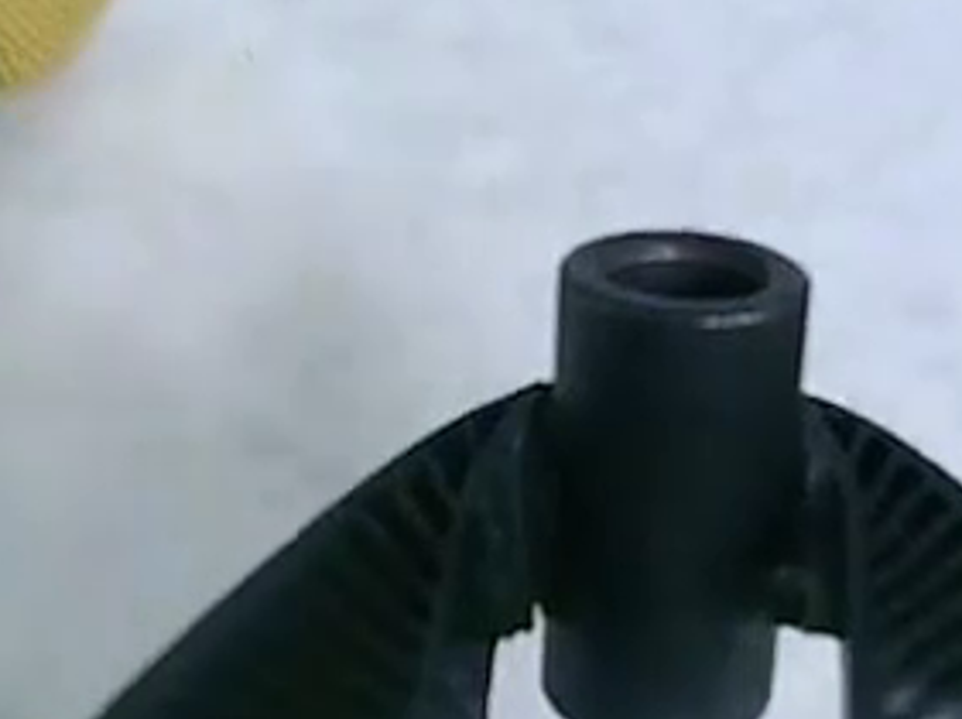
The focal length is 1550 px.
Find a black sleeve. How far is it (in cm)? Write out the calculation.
Location: (682, 337)
Edges: (555, 488), (802, 495)
Span in the image = sqrt((802 - 555)**2 + (495 - 488)**2) = 247 px
Physical span ~ 1.9 cm
Depth = focal length * physical span / span in the image = 1550 * 1.9 / 247 = 11.9 cm
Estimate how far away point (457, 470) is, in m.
0.120
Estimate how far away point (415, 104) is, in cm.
22.8
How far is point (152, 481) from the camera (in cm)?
18.6
